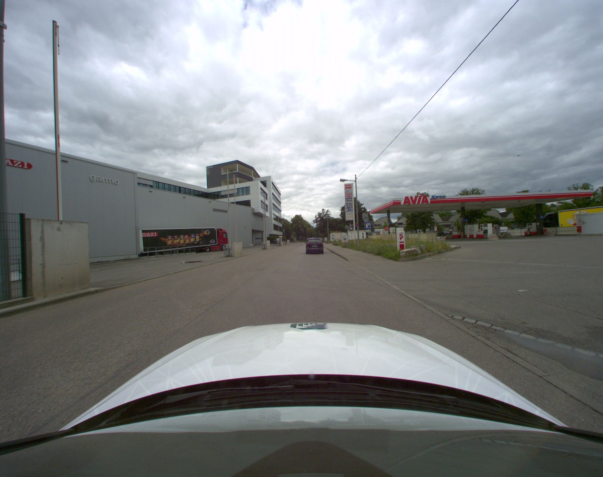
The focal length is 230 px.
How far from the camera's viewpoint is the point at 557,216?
40225mm

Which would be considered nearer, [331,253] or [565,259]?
[565,259]

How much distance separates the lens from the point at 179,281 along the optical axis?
340 inches

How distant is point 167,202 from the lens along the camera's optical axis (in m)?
34.5

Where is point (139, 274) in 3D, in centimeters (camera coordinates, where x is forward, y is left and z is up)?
(1066, 784, -172)

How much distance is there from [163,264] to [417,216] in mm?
72891

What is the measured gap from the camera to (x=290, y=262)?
14389 mm

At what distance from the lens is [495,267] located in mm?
8797

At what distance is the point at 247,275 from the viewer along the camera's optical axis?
951 centimetres

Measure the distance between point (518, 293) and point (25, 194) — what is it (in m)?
30.1

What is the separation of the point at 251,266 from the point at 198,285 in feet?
16.3

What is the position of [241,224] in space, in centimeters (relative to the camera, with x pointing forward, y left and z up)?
(5048, 1447, 274)

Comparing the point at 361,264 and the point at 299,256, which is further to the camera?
the point at 299,256

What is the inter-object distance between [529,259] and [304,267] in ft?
34.4

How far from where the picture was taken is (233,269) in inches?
454

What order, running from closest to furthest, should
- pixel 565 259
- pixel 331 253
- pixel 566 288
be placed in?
pixel 566 288, pixel 565 259, pixel 331 253

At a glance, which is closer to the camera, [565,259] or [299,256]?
[565,259]

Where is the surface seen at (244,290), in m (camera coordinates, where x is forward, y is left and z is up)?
(6.72, 1.83, -1.57)

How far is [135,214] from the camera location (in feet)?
82.1

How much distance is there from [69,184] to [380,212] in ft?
123

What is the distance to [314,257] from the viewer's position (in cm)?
1758

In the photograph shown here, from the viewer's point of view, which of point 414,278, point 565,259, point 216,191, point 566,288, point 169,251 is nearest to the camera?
point 566,288

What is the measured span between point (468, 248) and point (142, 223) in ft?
122
